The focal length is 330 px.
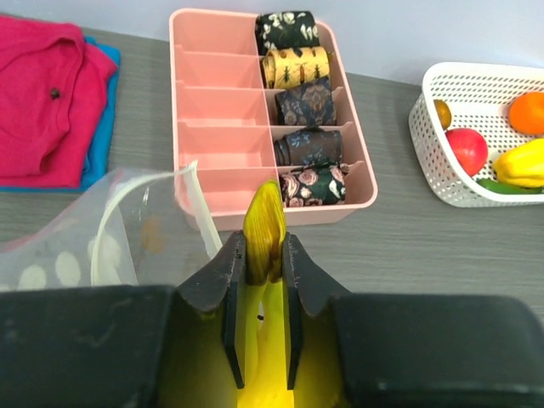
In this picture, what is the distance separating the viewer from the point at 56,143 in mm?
379

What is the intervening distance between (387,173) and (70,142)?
43.6cm

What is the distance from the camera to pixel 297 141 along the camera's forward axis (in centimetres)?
40.5

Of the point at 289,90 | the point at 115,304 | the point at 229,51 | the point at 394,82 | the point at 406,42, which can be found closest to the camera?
the point at 115,304

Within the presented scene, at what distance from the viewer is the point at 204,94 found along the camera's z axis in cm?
43.2

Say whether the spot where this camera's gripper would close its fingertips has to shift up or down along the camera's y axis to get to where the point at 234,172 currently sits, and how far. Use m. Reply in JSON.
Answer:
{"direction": "up", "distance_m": 0.054}

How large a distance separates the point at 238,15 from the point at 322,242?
33.7 cm

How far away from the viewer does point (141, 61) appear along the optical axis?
501 millimetres

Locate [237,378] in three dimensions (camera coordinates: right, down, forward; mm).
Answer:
(-9, 44, 84)

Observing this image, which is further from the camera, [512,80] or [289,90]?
[512,80]

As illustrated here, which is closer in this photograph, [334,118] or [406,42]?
[334,118]

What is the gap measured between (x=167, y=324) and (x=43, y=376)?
1.2cm

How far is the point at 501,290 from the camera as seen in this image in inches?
18.96

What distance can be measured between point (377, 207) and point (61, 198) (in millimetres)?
419

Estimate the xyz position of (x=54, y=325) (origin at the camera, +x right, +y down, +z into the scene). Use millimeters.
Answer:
(-22, 12, 33)

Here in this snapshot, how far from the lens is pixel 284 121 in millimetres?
428

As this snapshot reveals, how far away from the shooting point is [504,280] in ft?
1.603

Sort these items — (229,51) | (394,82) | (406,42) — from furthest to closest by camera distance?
(394,82) > (406,42) > (229,51)

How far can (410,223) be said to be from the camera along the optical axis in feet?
1.615

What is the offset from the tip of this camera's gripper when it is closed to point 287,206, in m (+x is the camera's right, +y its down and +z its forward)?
(0.019, -0.014, 0.231)

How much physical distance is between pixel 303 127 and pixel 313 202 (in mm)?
109

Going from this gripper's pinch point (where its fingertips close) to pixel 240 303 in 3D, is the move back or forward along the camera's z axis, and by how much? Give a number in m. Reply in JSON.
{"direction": "back", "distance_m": 0.067}

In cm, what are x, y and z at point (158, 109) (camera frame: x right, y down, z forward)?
(-16.5, -13.5, 47.6)

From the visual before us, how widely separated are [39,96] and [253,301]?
1.422ft

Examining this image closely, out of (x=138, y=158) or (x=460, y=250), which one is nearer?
(x=138, y=158)

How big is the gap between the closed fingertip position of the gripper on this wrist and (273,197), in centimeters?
2.2

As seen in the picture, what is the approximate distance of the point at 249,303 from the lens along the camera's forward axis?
0.408 feet
